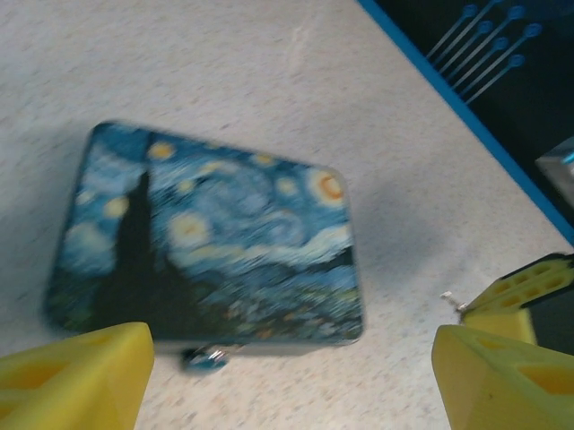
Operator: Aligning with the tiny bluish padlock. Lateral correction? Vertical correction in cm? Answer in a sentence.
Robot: To face the tiny bluish padlock head-on, the hand should translate 5.0 centimeters left and 10.1 centimeters down.
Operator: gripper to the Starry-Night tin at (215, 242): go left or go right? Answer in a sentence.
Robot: The Starry-Night tin is positioned to the gripper's left.
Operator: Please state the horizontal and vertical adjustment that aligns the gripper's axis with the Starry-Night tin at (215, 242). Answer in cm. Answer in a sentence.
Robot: The in-plane displacement from the gripper axis to the Starry-Night tin at (215, 242) amounts to 4.4 centimeters left and 3.3 centimeters down.
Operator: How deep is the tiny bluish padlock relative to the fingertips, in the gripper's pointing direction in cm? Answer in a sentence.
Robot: The along-axis distance from the fingertips to the tiny bluish padlock works out to 8.0 centimeters.
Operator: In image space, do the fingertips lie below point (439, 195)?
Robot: Yes.
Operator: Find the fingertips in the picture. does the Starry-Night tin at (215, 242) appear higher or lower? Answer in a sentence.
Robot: The Starry-Night tin at (215, 242) is higher in the picture.
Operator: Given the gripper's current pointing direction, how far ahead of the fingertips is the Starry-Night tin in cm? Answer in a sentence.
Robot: The gripper's remaining advance to be level with the Starry-Night tin is 10.4 centimeters.
